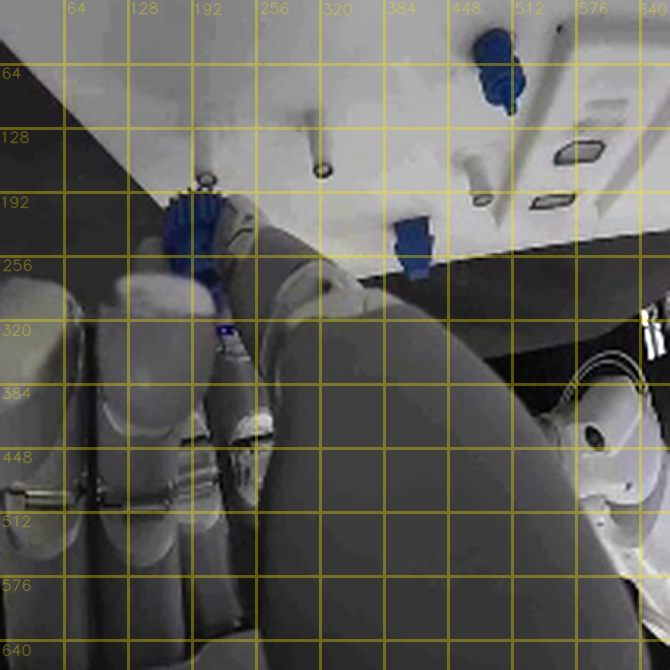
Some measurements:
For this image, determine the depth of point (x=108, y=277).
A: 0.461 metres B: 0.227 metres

B

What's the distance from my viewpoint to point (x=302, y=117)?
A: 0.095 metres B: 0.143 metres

B

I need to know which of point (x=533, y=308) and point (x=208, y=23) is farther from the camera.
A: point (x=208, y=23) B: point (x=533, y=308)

B

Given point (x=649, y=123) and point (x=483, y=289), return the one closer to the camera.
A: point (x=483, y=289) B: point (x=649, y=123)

B

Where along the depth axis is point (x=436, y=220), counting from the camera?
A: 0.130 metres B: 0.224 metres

B

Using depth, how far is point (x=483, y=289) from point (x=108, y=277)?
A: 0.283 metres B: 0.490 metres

A

